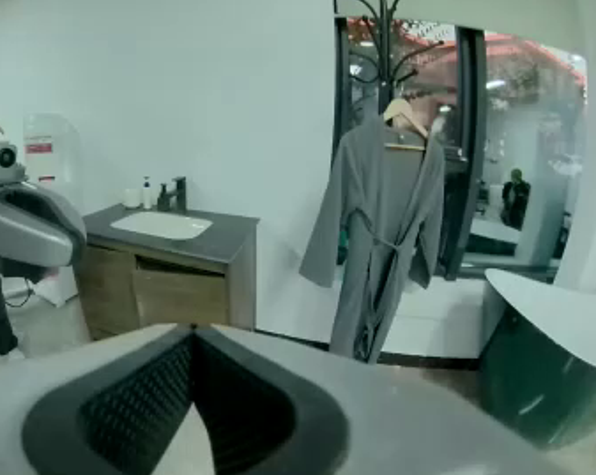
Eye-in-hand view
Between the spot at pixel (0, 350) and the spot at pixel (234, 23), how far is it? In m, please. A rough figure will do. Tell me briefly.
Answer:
About 1.88 m apart.
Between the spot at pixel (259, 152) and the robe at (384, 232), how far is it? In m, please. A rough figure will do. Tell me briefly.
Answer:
About 0.60 m apart.
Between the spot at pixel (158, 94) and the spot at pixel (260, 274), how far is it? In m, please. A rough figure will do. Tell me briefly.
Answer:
About 1.03 m apart.
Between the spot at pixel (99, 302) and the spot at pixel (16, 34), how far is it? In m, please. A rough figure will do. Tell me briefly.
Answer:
About 2.00 m apart.
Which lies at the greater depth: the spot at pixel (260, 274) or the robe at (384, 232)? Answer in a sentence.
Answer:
It would be the spot at pixel (260, 274).
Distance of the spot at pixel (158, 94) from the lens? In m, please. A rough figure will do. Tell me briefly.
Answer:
About 1.02 m.
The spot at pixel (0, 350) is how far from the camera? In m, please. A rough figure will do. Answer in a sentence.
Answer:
I'd estimate 0.70 m.
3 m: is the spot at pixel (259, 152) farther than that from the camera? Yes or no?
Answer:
No
